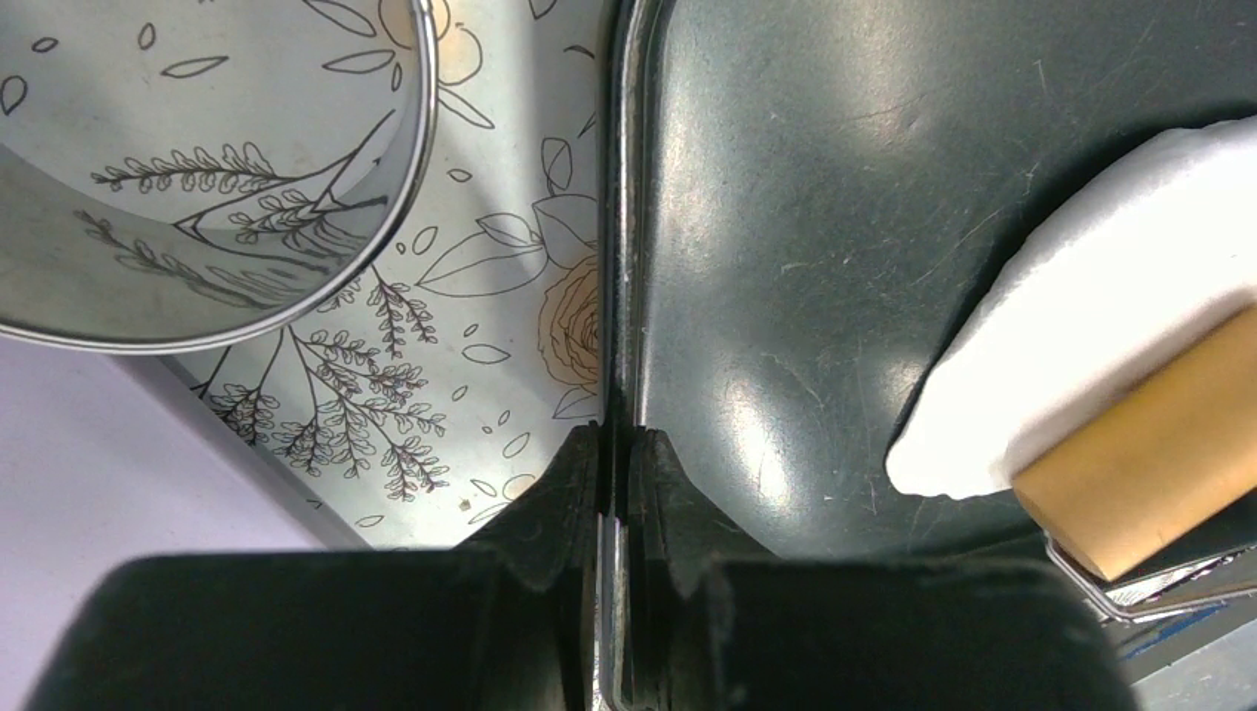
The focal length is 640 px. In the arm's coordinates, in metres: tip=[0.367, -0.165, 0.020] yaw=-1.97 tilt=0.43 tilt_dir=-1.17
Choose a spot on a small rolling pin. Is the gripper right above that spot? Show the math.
Small rolling pin: pixel (1153, 467)
Going straight down, the gripper lands at: (610, 417)
Offset right in the picture ≈ 0.161 m
Offset up in the picture ≈ -0.032 m
Picture right, in the arm's axes = (cos(yaw), sin(yaw)) = (cos(-1.97), sin(-1.97)) = (-0.389, -0.921)
Picture up, in the arm's axes = (-sin(yaw), cos(yaw)) = (0.921, -0.389)
Move = offset right × picture right + offset up × picture up = 0.161 × (-0.389, -0.921) + (-0.032) × (0.921, -0.389) = (-0.092, -0.136) m
Target = tip + move = (0.367, -0.165) + (-0.092, -0.136) = (0.275, -0.301) m
Distance to move = √((-0.092)² + (-0.136)²) = 0.164 m
Lined up (within 0.02 m)? 0.164 ≥ 0.02, so no
